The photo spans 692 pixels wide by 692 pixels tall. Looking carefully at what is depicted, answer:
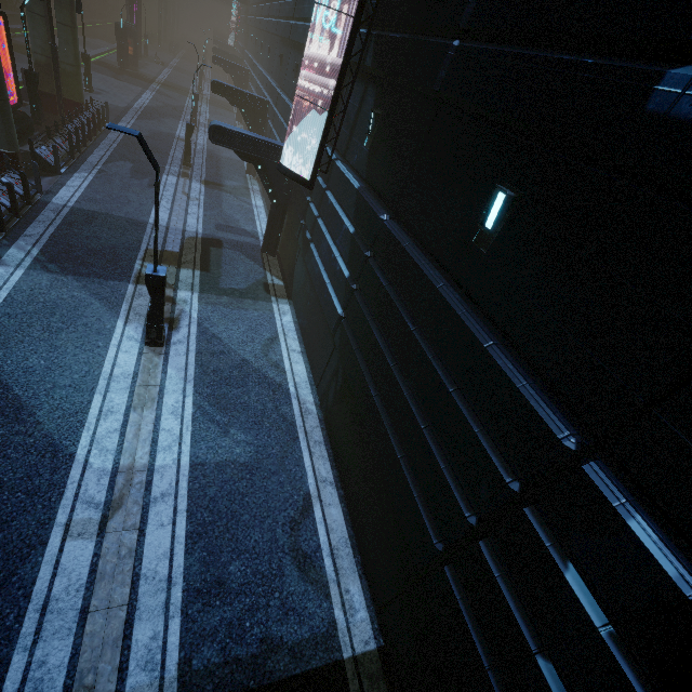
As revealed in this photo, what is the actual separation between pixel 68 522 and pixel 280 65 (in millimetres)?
25441

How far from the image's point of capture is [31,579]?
18.9ft

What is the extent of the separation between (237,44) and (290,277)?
205ft

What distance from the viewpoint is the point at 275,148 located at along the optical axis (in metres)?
14.1

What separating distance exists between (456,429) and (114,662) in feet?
21.1

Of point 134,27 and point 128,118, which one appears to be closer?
point 128,118

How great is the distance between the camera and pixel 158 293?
927 cm

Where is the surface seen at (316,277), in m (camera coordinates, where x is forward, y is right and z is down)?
(11.55, -0.99, -2.29)

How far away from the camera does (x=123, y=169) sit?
18922 millimetres

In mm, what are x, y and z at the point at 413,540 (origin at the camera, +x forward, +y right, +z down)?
(5895, 1151, 3306)

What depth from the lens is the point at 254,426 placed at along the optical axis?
949 cm

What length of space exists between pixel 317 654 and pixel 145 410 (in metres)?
6.51

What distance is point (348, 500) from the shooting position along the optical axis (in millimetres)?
8602

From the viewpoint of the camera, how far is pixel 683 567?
288cm

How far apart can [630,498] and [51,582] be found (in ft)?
27.8

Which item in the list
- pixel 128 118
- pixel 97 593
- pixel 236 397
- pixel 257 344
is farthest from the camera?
pixel 128 118

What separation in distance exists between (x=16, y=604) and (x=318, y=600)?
4998 millimetres

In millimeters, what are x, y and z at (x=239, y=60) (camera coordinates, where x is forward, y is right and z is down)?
(43719, -13457, -36136)

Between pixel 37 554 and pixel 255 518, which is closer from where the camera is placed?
pixel 37 554

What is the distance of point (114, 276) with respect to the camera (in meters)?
12.1

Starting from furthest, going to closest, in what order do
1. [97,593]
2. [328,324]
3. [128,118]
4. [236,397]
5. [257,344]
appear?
[128,118] → [257,344] → [328,324] → [236,397] → [97,593]

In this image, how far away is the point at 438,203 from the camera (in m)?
6.38

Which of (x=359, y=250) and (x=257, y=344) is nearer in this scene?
(x=359, y=250)
